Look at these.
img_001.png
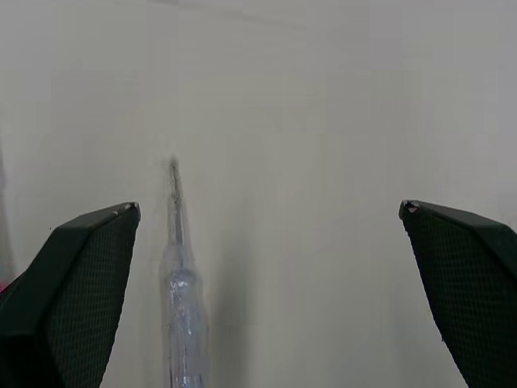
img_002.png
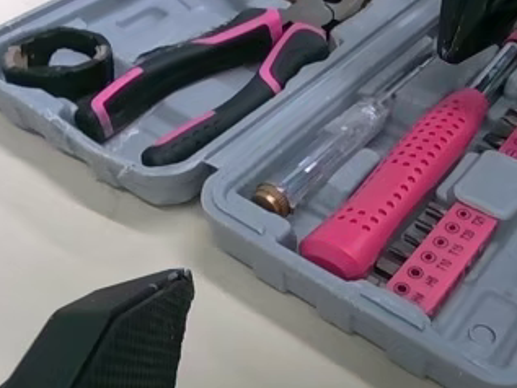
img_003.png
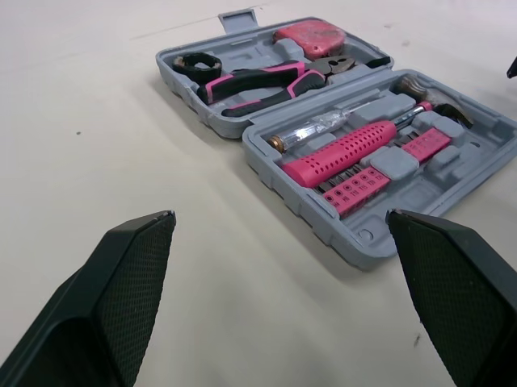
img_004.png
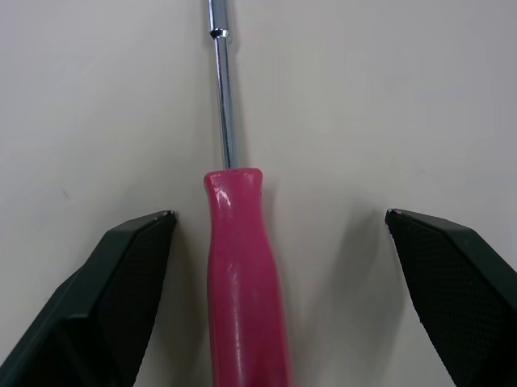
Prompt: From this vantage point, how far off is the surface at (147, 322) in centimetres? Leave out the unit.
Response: 7.9

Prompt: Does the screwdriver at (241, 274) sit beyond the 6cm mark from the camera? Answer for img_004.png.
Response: Yes

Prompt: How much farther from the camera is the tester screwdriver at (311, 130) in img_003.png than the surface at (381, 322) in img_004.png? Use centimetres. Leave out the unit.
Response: 12.8

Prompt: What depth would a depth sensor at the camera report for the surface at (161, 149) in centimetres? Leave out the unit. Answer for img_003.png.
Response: 21.4

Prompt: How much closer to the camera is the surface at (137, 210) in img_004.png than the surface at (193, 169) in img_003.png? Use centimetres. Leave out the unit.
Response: 10.2

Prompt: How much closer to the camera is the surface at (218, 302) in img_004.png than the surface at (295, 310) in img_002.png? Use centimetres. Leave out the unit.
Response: 11.0

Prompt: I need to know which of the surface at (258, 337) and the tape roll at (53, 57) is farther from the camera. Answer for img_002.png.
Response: tape roll at (53, 57)

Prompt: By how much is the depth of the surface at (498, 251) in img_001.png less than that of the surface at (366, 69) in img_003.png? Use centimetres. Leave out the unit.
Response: 21.8

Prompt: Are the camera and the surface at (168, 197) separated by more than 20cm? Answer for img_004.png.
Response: No

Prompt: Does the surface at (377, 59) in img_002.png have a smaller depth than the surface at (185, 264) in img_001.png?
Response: No

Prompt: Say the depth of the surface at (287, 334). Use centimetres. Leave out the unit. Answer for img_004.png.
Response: 9.5

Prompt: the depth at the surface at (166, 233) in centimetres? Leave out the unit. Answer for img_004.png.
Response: 9.4

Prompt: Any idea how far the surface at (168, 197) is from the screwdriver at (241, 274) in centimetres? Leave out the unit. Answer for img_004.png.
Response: 3.7

